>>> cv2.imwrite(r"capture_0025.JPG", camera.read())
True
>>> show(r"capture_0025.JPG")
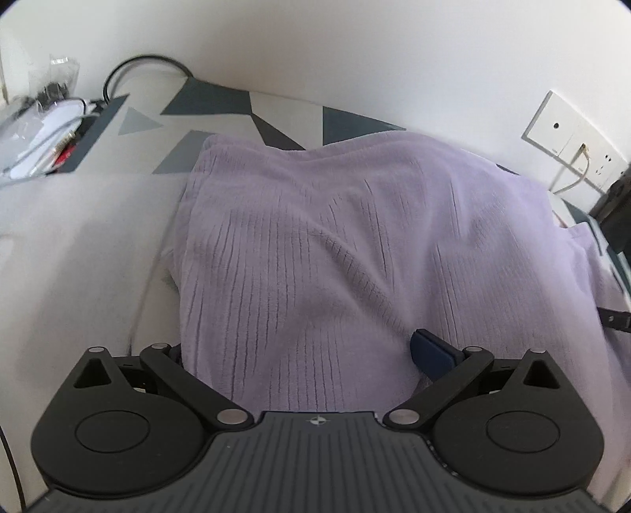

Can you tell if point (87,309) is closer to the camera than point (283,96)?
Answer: yes
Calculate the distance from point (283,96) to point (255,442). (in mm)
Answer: Looks like 380 mm.
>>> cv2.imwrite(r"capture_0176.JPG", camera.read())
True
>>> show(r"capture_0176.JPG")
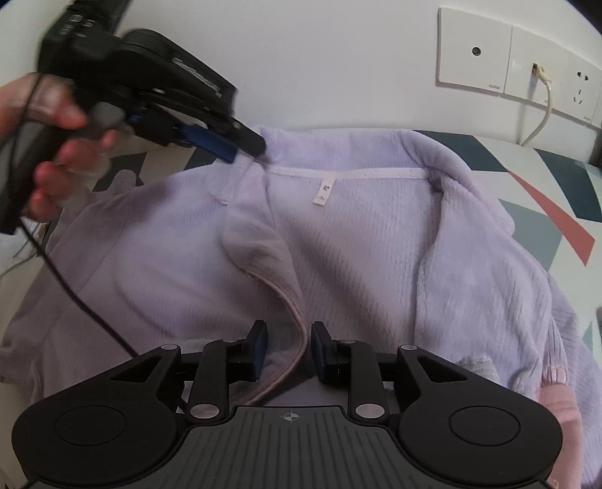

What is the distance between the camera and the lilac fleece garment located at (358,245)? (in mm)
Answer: 210 mm or so.
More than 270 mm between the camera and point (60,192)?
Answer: no
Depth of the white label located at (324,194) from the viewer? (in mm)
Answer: 240 mm or so.
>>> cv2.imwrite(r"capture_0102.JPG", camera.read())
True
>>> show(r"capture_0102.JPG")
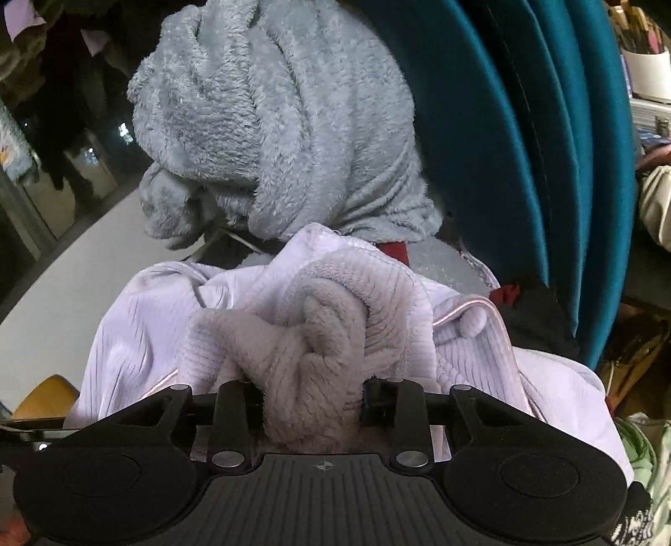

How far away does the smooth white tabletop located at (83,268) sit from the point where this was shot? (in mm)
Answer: The camera is 1277 mm from the smooth white tabletop located at (83,268).
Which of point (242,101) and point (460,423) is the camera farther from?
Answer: Point (242,101) sits farther back.
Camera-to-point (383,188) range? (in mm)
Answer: It's 250 mm away.
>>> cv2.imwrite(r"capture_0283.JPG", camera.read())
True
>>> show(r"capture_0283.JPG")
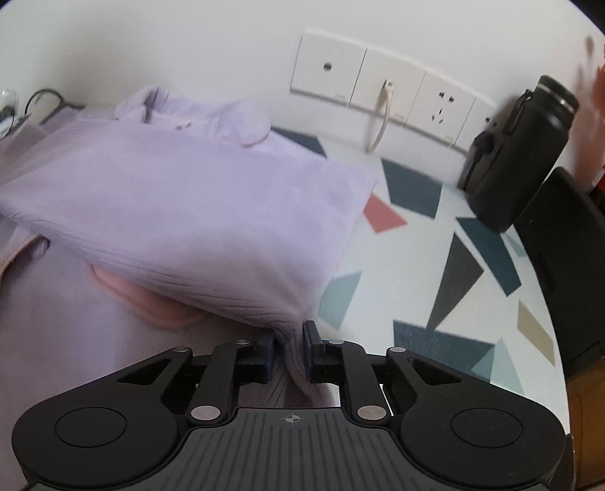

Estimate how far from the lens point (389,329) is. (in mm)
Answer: That's 207 mm.
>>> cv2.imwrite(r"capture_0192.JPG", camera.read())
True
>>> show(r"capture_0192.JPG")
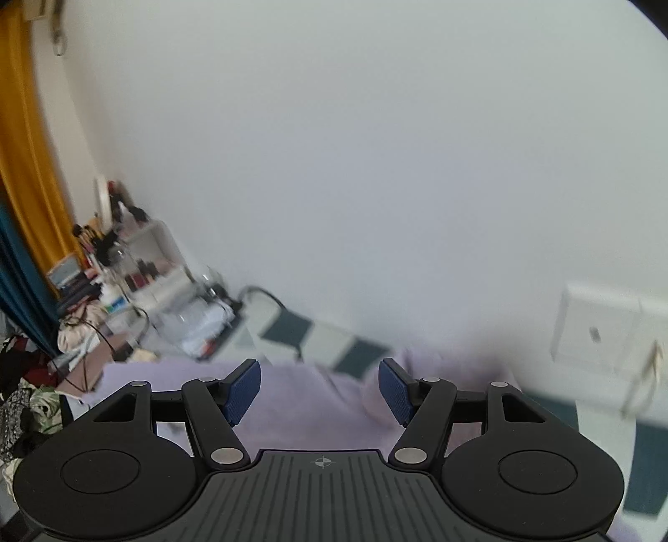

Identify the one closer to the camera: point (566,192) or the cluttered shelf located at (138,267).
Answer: It looks like point (566,192) is nearer.
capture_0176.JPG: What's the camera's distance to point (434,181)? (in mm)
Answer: 213 mm.
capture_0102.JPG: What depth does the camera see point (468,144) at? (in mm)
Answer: Point (468,144) sits about 201 mm away.
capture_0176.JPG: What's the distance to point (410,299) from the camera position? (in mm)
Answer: Somewhere near 179 mm.
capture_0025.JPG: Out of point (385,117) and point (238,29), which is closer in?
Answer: I'd say point (238,29).
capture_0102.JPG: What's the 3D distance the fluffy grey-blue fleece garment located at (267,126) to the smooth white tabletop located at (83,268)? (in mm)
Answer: It comes to 1618 mm.
